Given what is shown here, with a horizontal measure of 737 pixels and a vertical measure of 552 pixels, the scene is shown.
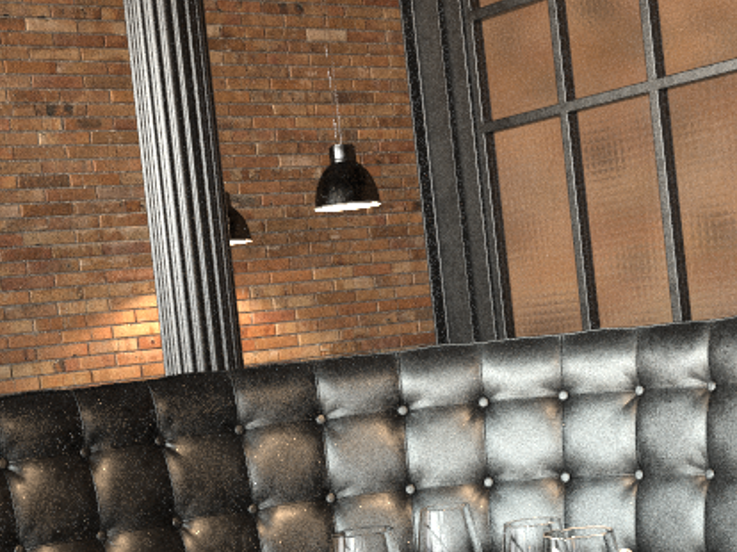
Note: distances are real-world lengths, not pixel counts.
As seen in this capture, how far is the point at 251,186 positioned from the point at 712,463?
5.97m

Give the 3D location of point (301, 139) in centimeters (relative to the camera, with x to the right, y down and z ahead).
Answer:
(-38, -77, 905)

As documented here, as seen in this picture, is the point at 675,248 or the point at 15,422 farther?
the point at 675,248

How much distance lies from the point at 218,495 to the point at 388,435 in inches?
15.4

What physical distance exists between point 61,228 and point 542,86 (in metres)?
4.51

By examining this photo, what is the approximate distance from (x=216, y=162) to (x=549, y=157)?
33.6 inches

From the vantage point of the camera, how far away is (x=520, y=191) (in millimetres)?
4182

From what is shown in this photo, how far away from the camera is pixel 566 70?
401 centimetres

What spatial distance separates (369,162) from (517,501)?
610cm

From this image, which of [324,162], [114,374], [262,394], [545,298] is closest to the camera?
[262,394]

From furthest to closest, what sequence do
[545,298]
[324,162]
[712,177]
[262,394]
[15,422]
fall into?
[324,162] > [545,298] > [712,177] > [262,394] > [15,422]

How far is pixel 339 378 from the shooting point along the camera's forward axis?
346cm

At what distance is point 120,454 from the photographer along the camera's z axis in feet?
10.7

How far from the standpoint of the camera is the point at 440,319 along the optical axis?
4443 millimetres

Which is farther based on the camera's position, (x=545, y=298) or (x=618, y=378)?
(x=545, y=298)

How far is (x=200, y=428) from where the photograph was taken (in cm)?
337

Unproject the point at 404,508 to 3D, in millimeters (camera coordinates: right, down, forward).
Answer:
(79, 503, 3394)

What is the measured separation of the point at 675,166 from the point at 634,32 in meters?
0.35

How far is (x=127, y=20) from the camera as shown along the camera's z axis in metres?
4.01

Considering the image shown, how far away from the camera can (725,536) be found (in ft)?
9.82

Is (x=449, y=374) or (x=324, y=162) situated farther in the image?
(x=324, y=162)

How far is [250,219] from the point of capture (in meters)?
8.81

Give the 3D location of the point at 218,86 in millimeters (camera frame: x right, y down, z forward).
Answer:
(-822, -1036, 8760)
